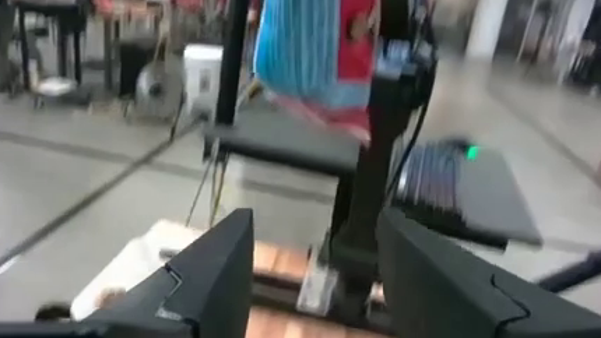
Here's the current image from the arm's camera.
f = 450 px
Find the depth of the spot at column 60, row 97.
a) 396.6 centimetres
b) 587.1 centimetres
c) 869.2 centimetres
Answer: a)
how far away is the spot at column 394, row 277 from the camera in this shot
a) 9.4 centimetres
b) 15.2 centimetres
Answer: a)
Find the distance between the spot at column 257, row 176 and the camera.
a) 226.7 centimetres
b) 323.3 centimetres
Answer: b)
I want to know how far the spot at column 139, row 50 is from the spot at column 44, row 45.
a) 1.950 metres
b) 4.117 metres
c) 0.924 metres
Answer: c)
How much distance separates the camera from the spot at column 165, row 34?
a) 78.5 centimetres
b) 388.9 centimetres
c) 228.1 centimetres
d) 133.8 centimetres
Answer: b)
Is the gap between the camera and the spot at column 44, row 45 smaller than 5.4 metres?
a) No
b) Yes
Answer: b)
